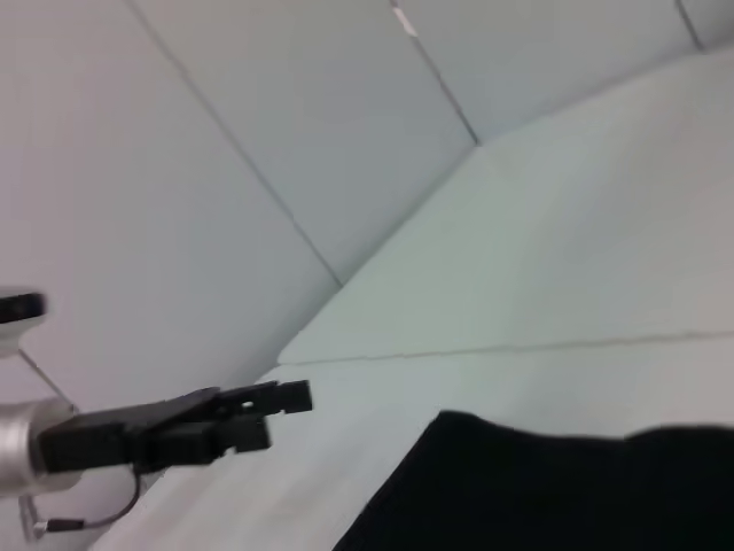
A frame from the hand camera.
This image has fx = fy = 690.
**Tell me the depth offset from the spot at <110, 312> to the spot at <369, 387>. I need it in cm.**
-18.1 cm

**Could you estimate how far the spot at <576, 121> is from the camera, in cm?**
99.5 cm

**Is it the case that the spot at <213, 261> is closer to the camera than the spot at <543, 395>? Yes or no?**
no

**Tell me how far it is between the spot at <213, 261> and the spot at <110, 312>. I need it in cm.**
14.9 cm

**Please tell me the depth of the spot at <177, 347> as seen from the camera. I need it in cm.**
91.3 cm

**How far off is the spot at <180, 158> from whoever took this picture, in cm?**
92.4 cm

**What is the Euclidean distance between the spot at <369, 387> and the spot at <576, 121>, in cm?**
53.9 cm

